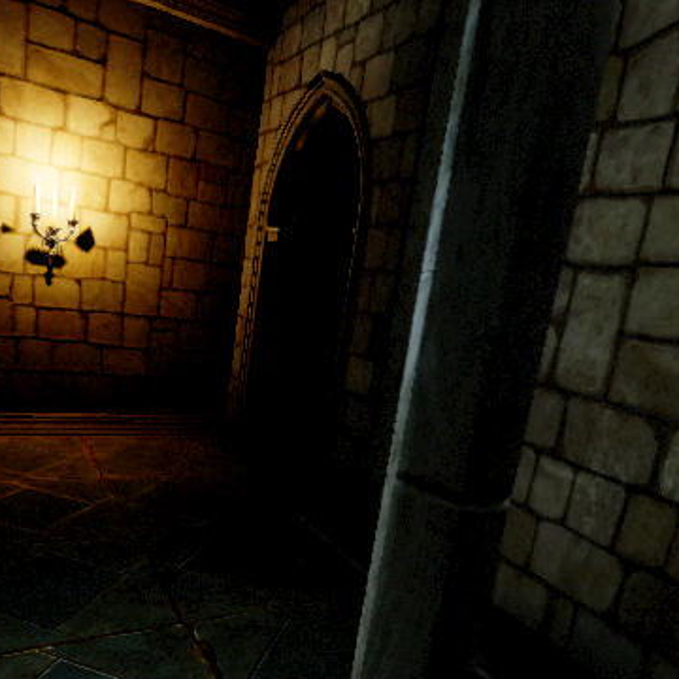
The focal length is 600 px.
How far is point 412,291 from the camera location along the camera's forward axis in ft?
14.4

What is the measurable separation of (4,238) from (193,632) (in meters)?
4.70

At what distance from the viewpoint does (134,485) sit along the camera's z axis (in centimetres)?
537

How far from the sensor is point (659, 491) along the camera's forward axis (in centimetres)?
293

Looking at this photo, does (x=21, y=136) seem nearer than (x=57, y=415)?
Yes

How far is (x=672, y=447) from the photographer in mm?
2898

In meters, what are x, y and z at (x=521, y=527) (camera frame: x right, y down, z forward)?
(1.12, 1.17, 3.59)

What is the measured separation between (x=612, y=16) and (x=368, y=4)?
18.4 feet

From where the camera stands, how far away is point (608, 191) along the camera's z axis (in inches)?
133

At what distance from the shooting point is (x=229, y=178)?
7.32 m

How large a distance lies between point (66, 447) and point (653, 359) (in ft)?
17.9

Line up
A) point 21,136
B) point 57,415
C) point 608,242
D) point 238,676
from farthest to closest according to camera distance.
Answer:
point 57,415, point 21,136, point 608,242, point 238,676

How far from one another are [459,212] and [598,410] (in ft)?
9.95

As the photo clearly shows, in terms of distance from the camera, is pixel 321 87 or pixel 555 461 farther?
pixel 321 87

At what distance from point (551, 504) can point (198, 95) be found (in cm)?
581

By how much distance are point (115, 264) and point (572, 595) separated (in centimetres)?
563

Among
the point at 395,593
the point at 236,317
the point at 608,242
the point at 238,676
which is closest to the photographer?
the point at 395,593

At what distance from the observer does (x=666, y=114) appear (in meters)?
3.16

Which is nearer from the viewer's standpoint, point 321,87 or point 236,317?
point 321,87

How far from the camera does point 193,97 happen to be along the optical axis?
22.9ft

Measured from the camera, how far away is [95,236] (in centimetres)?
664

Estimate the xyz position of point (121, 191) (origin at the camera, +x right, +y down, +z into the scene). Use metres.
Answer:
(-2.34, -1.55, 6.72)

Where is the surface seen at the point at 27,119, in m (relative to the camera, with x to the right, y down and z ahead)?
(-3.05, -2.10, 6.20)
